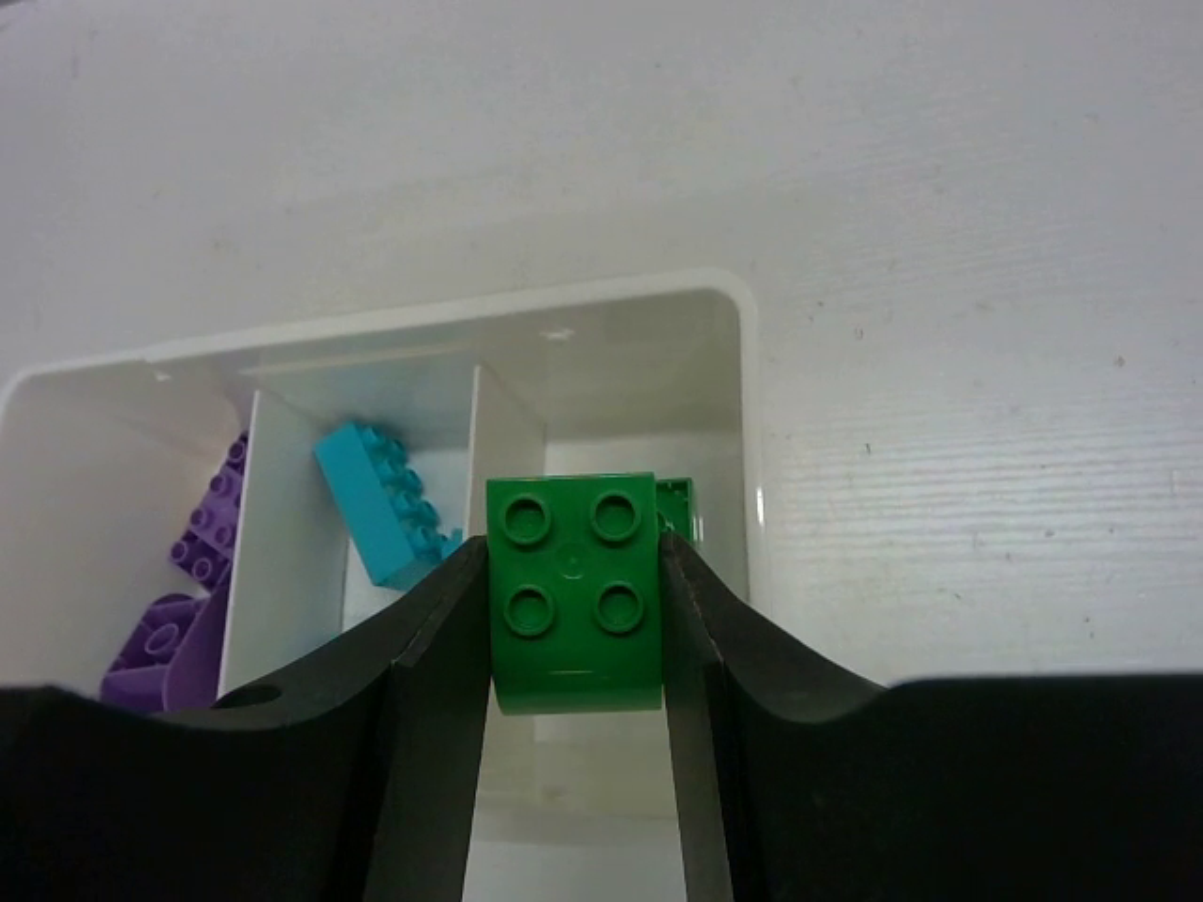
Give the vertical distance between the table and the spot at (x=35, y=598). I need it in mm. 70 millimetres
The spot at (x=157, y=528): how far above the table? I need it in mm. 27 millimetres
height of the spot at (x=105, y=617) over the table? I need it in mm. 44 millimetres
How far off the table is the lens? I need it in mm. 271 millimetres
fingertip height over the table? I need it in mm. 129 millimetres
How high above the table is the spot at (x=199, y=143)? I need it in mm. 0 millimetres
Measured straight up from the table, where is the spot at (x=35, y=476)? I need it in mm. 78 millimetres
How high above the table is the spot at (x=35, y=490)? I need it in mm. 77 millimetres
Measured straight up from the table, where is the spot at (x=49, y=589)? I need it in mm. 66 millimetres
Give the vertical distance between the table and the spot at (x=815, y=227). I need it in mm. 0 millimetres
